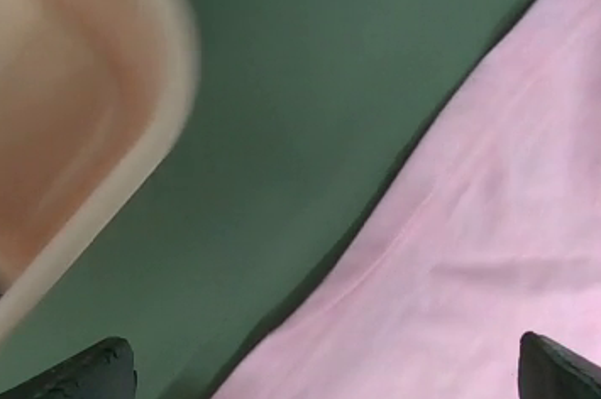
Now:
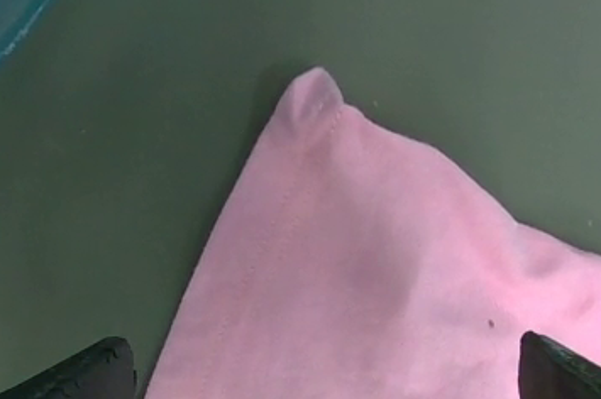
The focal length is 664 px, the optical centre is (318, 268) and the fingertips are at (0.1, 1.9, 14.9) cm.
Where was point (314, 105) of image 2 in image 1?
out of view
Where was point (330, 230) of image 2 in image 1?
out of view
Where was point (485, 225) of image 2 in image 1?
out of view
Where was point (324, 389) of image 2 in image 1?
[557, 171]
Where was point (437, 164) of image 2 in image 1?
out of view
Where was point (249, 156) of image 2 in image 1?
out of view
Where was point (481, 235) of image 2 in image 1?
out of view
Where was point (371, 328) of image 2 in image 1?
out of view
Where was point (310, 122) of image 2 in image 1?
out of view
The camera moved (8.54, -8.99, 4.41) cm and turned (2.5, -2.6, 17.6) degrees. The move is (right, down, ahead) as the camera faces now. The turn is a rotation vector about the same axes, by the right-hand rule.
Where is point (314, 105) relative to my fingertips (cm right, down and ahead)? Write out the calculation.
Same point in image 1: out of view, so can't triangulate
Estimated depth ≈ 18.4 cm
Right of the camera = (x - centre x) * depth / focal length = (314 - 318) * 18.4 / 664 = -0.1 cm
Down from the camera = (y - centre y) * depth / focal length = (105 - 268) * 18.4 / 664 = -4.5 cm
Offset = (right, down, depth) - fingertips = (-0.1, -4.5, 18.4) - (0.1, 1.9, 14.9) = (-0.2, -6.4, 3.5) cm
Would closing now pinch that exact spot? no
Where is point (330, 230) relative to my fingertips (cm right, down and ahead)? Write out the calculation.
Same point in image 1: out of view, so can't triangulate
Estimated depth ≈ 19.9 cm
Right of the camera = (x - centre x) * depth / focal length = (330 - 318) * 19.9 / 664 = 0.4 cm
Down from the camera = (y - centre y) * depth / focal length = (230 - 268) * 19.9 / 664 = -1.1 cm
Offset = (right, down, depth) - fingertips = (0.4, -1.1, 19.9) - (0.1, 1.9, 14.9) = (0.3, -3.0, 5.0) cm
Would closing now pinch that exact spot? no
